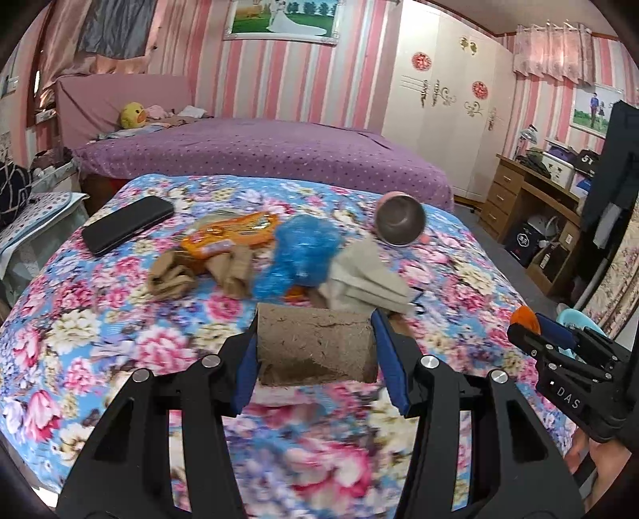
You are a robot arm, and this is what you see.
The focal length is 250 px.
By what amount is the spot at pixel <424, 279> deeper than the spot at pixel <342, 459>? A rough figure will do.
My estimate is 0.2 metres.

please estimate depth for the spot at pixel <413, 114>
A rough figure will do.
I'd estimate 2.0 metres.

How far away from the viewer does the spot at pixel <290, 246> sit? A rough figure will do.
I'd estimate 0.2 metres.

Estimate the distance from the camera to the spot at pixel <380, 102>. A rough figure will do.
Somewhere near 2.2 metres.

Camera distance of the spot at pixel <368, 48>? A rough figure will do.
Roughly 2.1 metres from the viewpoint.

